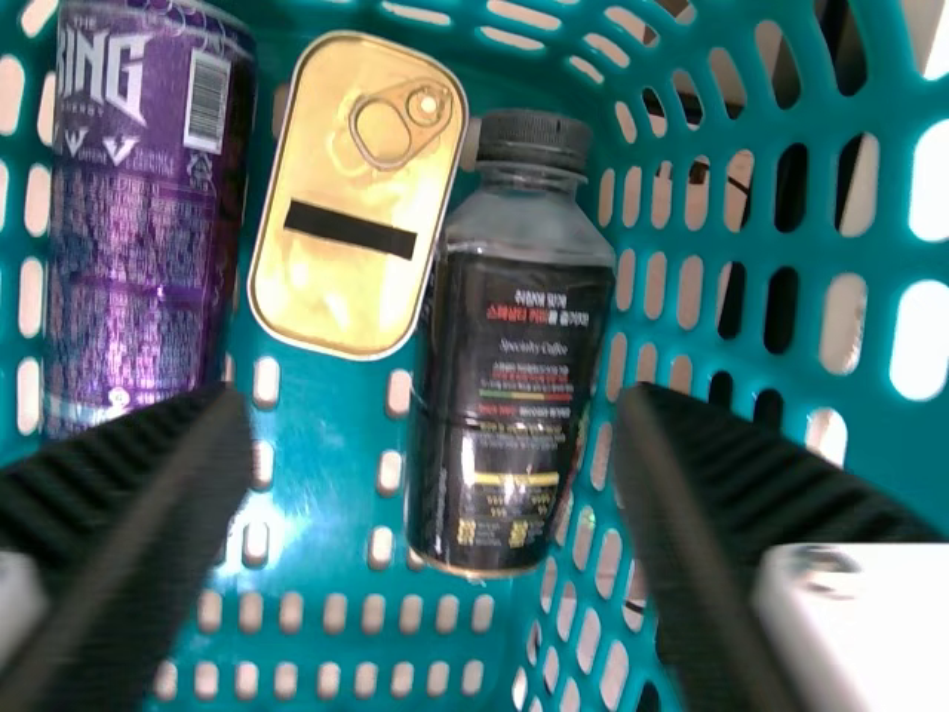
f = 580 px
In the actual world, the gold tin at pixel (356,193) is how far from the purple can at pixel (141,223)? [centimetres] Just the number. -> 6.1
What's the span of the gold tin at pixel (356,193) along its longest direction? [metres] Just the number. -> 0.096
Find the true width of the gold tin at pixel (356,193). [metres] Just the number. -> 0.053
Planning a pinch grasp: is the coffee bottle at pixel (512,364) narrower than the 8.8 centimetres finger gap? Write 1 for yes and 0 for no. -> 1
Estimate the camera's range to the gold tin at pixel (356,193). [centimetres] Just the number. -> 17.9
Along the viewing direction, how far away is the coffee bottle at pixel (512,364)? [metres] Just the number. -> 0.185
